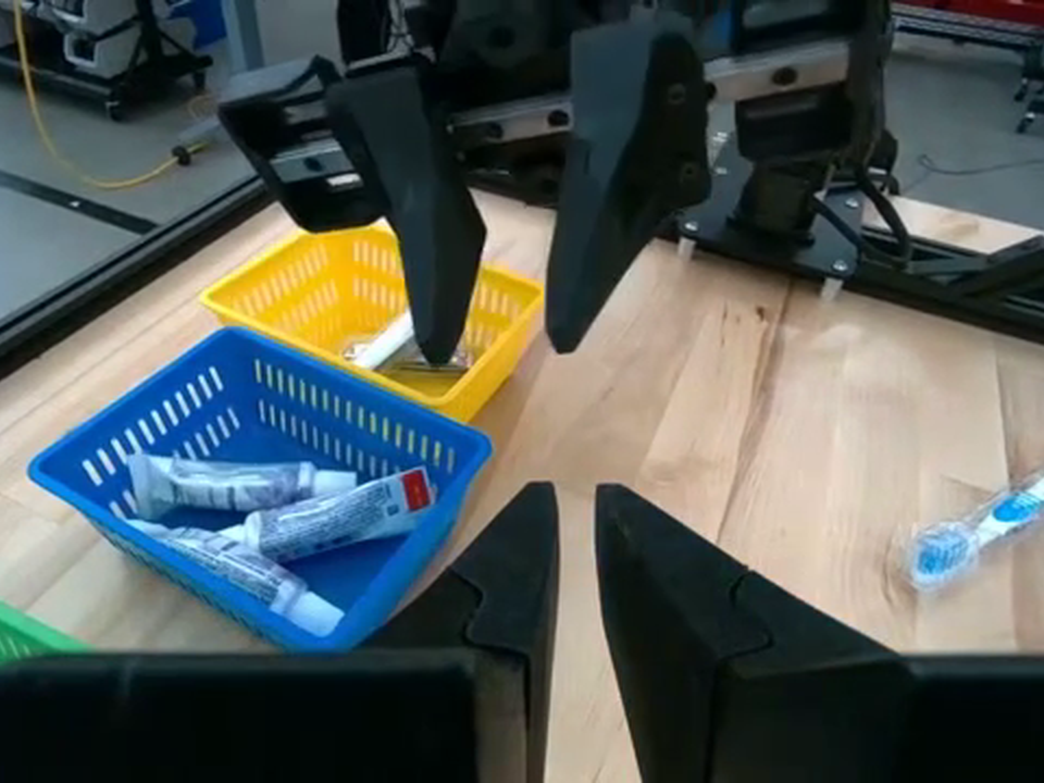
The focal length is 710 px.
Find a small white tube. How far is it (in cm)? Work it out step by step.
Pixel: (172, 481)
Endpoints: (133, 487), (351, 487)
Span in the image = 351 − 133 = 218 px
Real span ≈ 9.2 cm
Depth = focal length × real span ÷ span in the image = 710 × 9.2 ÷ 218 = 30.0 cm
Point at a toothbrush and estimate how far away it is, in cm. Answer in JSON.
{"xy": [951, 544], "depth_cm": 33.0}
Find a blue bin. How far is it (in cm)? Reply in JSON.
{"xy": [244, 403], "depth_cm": 35.9}
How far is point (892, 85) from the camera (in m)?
3.503
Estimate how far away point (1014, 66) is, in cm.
379.1
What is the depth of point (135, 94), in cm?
264.2
